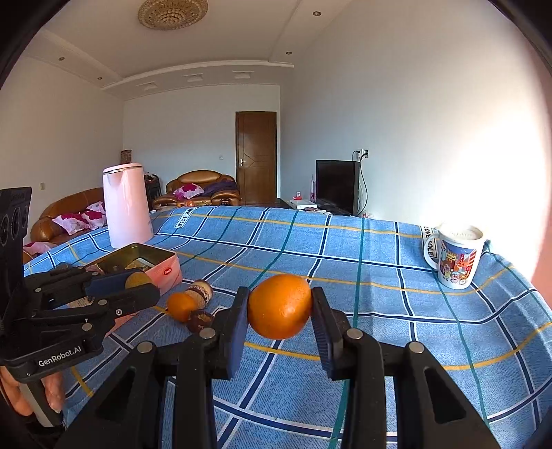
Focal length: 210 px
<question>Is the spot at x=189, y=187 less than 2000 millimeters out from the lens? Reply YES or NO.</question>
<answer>NO</answer>
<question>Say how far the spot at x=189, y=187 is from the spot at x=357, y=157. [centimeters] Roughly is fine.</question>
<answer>288</answer>
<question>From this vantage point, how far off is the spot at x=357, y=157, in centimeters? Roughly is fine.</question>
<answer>164</answer>
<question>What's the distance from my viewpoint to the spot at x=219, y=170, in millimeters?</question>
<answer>4148</answer>
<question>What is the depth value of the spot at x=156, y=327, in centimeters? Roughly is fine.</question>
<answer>21</answer>
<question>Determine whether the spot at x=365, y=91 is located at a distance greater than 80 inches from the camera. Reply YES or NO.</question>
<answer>NO</answer>
